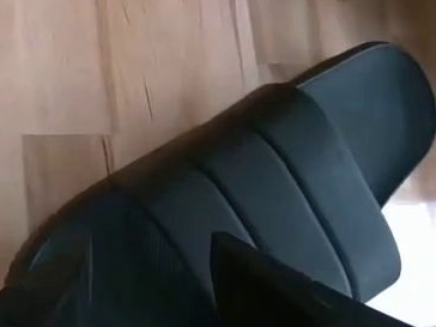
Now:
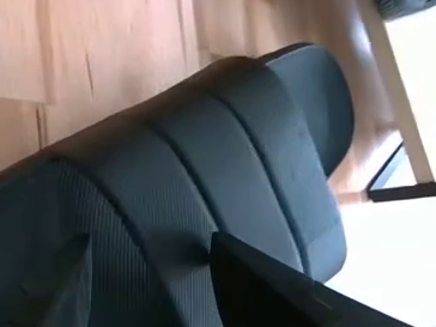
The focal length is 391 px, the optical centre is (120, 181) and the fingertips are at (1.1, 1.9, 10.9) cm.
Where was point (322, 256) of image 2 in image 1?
[370, 270]
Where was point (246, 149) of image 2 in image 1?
[282, 174]
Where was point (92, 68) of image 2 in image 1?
[151, 96]
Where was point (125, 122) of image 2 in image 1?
[168, 157]
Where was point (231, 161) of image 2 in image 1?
[266, 186]
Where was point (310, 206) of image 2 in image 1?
[353, 225]
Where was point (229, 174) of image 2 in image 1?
[265, 198]
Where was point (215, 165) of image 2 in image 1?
[250, 191]
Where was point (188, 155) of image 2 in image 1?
[224, 183]
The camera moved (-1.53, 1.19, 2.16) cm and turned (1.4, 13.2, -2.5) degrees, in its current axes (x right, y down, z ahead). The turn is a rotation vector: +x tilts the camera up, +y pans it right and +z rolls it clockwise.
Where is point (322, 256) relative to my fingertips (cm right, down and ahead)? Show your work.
Same point in image 1: (370, 270)
Lens distortion: small
Without the rotation = (370, 270) rotated by (-1.4, -13.2, 2.5) degrees = (255, 278)
Parallax in x = 255 - 322 = -67 px
Pixels from centre = 255 - 120 = 135 px
Depth = (focal length × move right - pixels from centre × move ahead) / parallax = (391 × (-1.53) - 135 × 2.16) / (-67) = (-598.23 - 291.6) / (-67) = -889.83 / (-67) = 13.3 cm
Right of the camera = (x - centre x) × depth / focal length = (322 - 120) × 13.3 / 391 = 6.9 cm
Down from the camera = (y - centre y) × depth / focal length = (256 - 181) × 13.3 / 391 = 2.6 cm
From the fingertips = (right, down, depth) - fingertips = (6.9, 2.6, 13.3) - (1.1, 1.9, 10.9) = (5.8, 0.7, 2.4) cm
Is that point where the fingertips would close? no
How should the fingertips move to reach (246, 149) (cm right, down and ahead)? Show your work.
Same point in image 1: (282, 174)
Lens distortion: small
Without the rotation = (282, 174) rotated by (-1.4, -13.2, 2.5) degrees = (184, 188)
Parallax in x = 184 - 246 = -62 px
Pixels from centre = 184 - 120 = 64 px
Depth = (focal length × move right - pixels from centre × move ahead) / parallax = (391 × (-1.53) - 64 × 2.16) / (-62) = (-598.23 - 138.24) / (-62) = -736.47 / (-62) = 11.9 cm
Right of the camera = (x - centre x) × depth / focal length = (246 - 120) × 11.9 / 391 = 3.8 cm
Down from the camera = (y - centre y) × depth / focal length = (149 - 181) × 11.9 / 391 = -1.0 cm
From the fingertips = (right, down, depth) - fingertips = (3.8, -1.0, 11.9) - (1.1, 1.9, 10.9) = (2.7, -2.9, 1.0) cm
Is that point where the fingertips would close? no
